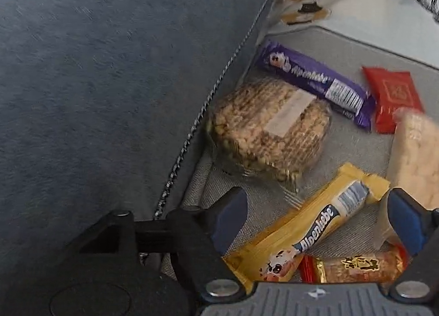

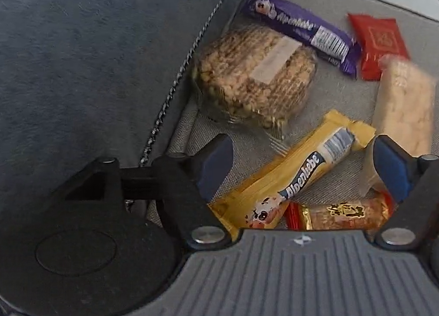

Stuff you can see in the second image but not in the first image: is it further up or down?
down
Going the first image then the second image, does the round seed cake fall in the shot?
no
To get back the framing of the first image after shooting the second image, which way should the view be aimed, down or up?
up
